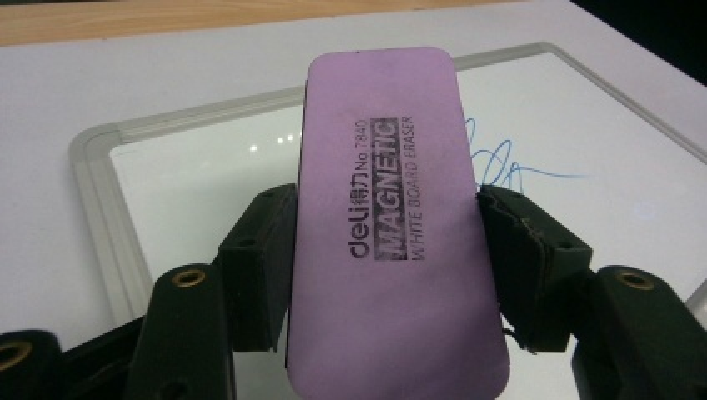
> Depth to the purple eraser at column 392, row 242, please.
9.1 centimetres.
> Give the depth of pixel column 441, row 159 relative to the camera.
10.2 centimetres.
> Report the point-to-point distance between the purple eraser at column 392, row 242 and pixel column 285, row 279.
2.7 centimetres.
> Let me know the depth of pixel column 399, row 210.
9.5 centimetres.
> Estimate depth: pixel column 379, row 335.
8.2 centimetres.
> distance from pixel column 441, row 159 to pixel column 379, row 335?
5.1 centimetres.
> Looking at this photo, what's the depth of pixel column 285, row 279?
8.6 centimetres.
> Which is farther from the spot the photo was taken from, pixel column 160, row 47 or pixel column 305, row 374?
Pixel column 160, row 47.
